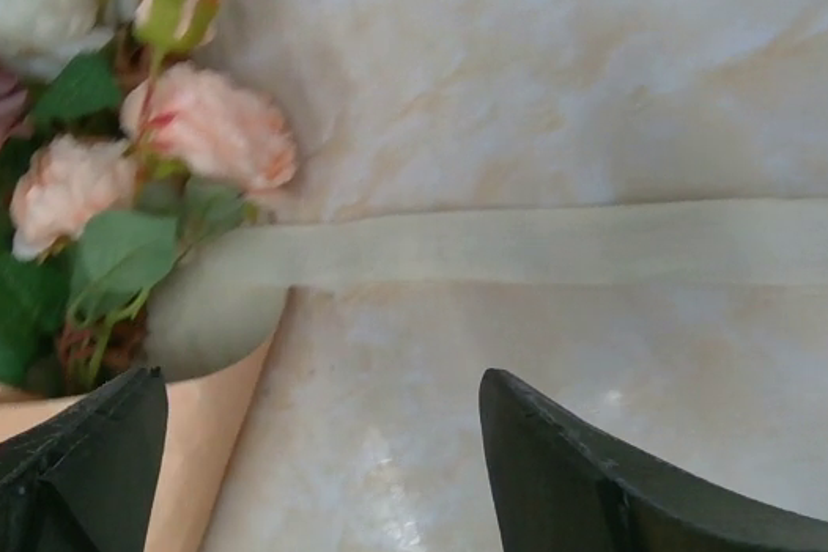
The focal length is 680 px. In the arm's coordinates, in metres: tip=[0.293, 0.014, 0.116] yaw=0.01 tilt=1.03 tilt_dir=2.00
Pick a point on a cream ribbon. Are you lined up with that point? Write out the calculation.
Cream ribbon: at (726, 242)
Going straight down, the gripper lands at: (490, 355)
Error right in the image ≈ 0.072 m
Error up in the image ≈ 0.034 m
Image right, in the arm's axes = (cos(yaw), sin(yaw)) = (cos(0.01), sin(0.01)) = (1.000, 0.010)
Image up, in the arm's axes = (-sin(yaw), cos(yaw)) = (-0.010, 1.000)
Move = error right × image right + error up × image up = 0.072 × (1.000, 0.010) + 0.034 × (-0.010, 1.000) = (0.072, 0.035) m
New position = tip + move = (0.293, 0.014) + (0.072, 0.035) = (0.365, 0.049) m
Distance to move = √(0.072² + 0.035²) = 0.080 m
Lined up (within 0.02 m)? 0.080 ≥ 0.02, so no
